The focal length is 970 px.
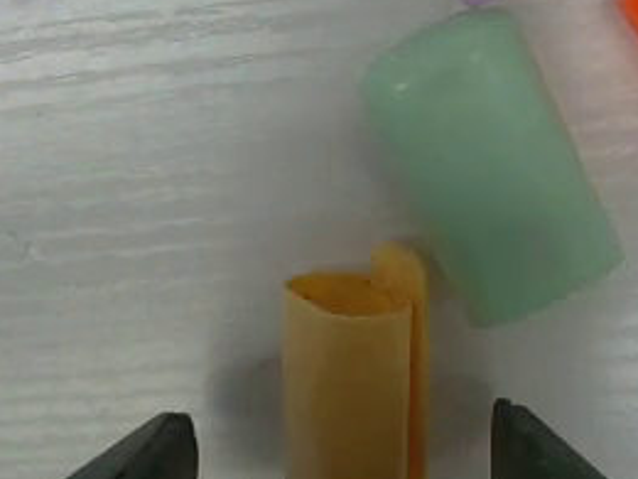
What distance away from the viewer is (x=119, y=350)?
6.27 inches

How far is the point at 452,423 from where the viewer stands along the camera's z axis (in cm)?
15.5

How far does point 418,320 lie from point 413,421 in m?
0.015

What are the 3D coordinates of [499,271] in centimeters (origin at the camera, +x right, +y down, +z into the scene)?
(2.5, 0.4, 13.2)

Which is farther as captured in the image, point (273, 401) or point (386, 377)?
point (273, 401)

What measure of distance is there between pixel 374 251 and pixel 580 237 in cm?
3.3

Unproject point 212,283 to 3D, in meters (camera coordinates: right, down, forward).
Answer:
(-0.017, 0.007, 0.155)

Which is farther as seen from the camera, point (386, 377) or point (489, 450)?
point (489, 450)

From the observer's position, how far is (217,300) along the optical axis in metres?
0.155

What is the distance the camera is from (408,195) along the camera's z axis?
0.472 feet

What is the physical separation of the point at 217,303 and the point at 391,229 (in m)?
0.030

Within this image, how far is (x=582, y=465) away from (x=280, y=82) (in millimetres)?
70

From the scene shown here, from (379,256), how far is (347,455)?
30 mm

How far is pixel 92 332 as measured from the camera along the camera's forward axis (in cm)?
15.9

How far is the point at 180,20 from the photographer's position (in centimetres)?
14.5

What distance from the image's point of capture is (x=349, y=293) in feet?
0.466

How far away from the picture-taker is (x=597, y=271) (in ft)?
0.431

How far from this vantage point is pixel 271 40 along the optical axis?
0.144 m

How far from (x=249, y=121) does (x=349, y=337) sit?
37mm

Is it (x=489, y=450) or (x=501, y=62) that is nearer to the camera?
(x=501, y=62)

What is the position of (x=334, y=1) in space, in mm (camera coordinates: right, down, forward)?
(2, -34, 141)
